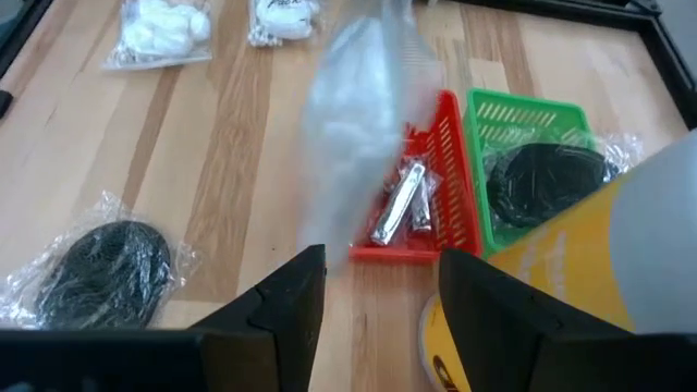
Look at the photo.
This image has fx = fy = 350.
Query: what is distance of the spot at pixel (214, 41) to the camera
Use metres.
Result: 0.368m.
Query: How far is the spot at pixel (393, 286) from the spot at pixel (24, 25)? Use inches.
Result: It's about 16.8in.
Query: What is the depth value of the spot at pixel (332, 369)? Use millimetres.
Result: 245mm, roughly.
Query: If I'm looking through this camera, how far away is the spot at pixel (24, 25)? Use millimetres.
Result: Looks like 340mm.
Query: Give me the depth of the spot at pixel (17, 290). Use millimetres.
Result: That's 236mm.
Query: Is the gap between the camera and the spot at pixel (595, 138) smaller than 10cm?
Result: No
